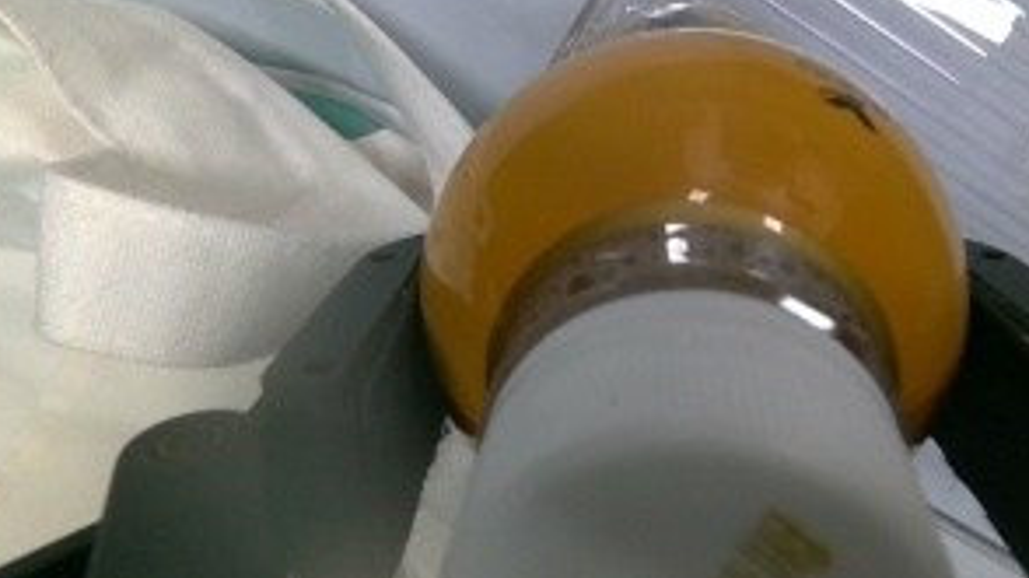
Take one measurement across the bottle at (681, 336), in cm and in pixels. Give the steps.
True size ≈ 5.9 cm
Opposite edges: (432, 336), (960, 336)
Size in the image = 960 - 432 = 528 px
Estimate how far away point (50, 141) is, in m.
0.147
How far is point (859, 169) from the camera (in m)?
0.077
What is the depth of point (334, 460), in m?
0.070
